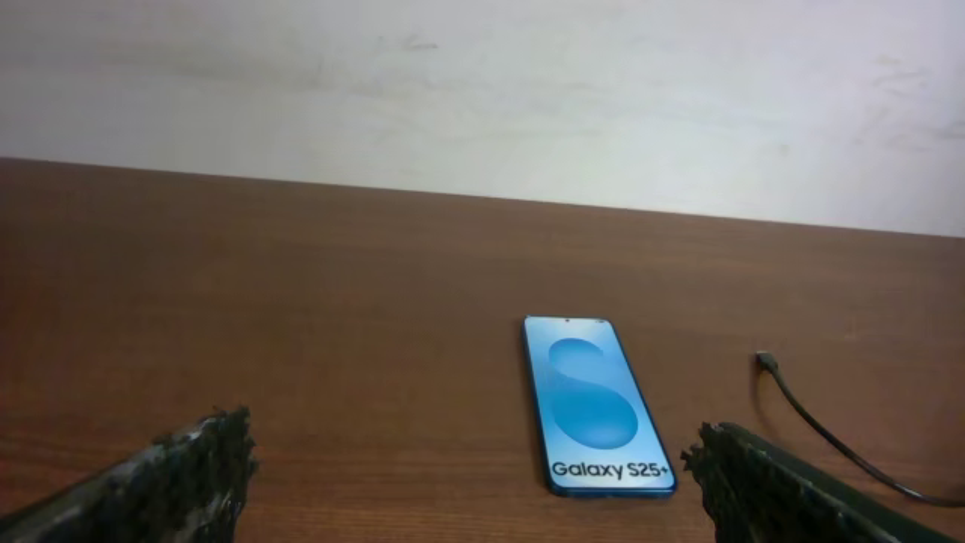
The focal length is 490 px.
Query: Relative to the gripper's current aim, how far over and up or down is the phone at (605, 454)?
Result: Right 7.4 centimeters; down 15.7 centimeters.
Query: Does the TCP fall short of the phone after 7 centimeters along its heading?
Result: Yes.
